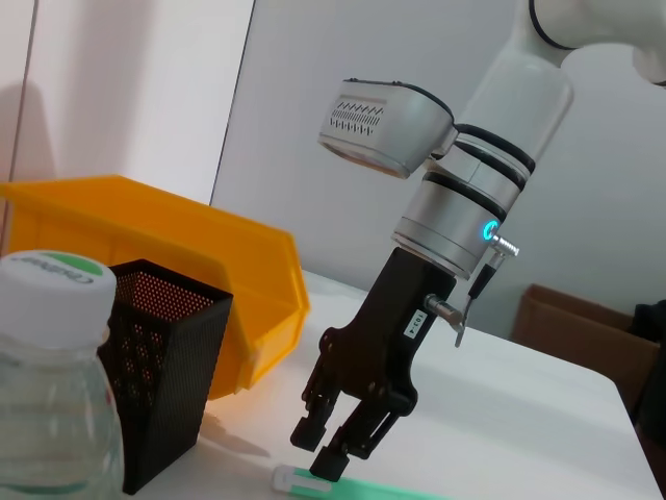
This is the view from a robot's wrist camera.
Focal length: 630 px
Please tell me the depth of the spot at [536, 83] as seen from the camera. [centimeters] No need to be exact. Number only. 39
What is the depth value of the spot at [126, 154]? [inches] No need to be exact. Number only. 27
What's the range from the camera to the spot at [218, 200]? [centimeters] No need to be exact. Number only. 95
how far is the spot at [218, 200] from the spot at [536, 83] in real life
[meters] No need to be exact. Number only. 0.63
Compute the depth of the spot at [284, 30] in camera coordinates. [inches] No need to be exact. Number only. 34
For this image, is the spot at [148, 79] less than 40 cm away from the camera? No
